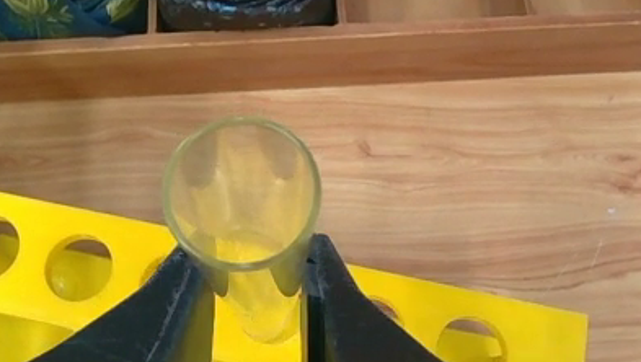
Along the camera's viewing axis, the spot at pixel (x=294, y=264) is 0.13m out.
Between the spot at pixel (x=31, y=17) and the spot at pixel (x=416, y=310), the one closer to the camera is the spot at pixel (x=416, y=310).
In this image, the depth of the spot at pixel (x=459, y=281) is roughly 0.32m.
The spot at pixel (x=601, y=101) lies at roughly 0.35m from the camera.
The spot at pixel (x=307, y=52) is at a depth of 0.31m.
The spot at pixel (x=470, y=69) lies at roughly 0.34m from the camera.
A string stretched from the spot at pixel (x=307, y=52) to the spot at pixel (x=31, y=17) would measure 0.12m.
